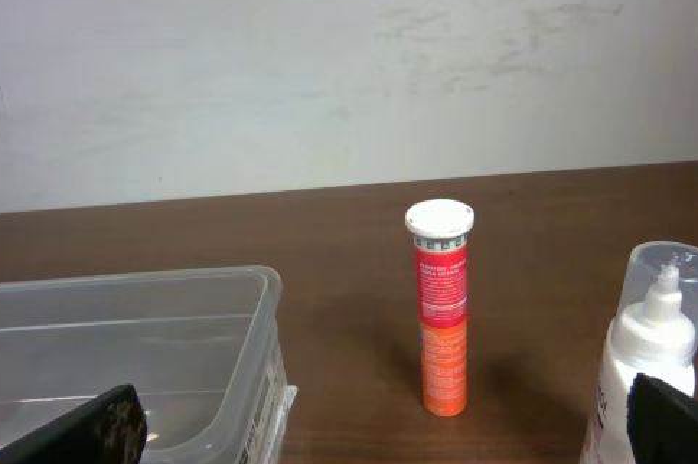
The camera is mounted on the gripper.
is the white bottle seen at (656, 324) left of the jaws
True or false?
false
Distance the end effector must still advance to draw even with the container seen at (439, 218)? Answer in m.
roughly 0.141 metres
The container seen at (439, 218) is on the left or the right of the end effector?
right
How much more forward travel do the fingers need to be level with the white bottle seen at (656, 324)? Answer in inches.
roughly 3.0 inches
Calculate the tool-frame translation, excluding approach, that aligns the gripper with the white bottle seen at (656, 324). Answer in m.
right by 0.110 metres, down by 0.032 metres
